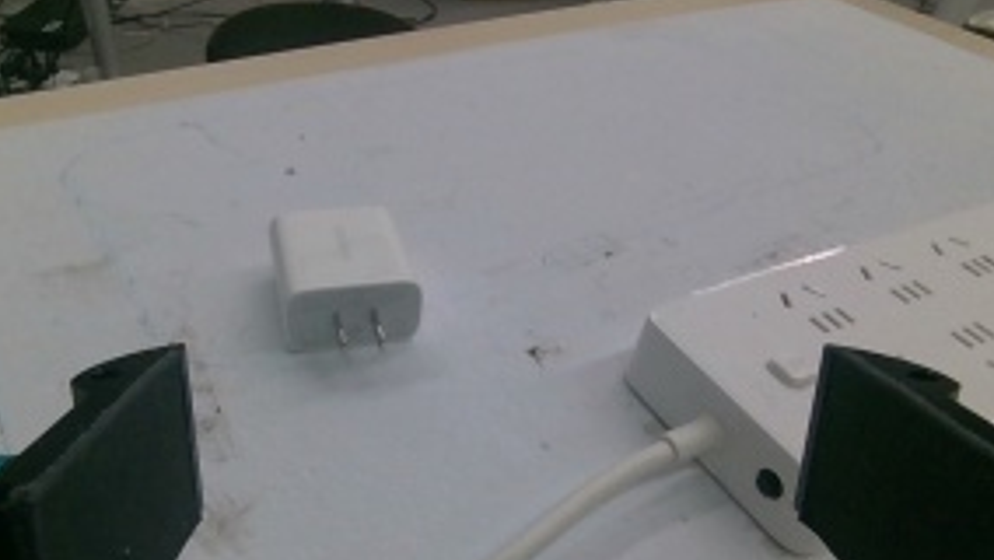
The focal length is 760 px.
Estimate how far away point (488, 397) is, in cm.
25.6
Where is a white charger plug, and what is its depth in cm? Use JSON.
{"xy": [344, 281], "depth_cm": 25.1}
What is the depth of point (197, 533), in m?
0.207
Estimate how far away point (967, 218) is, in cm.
31.0
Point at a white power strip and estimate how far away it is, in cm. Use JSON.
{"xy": [988, 295], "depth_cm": 27.4}
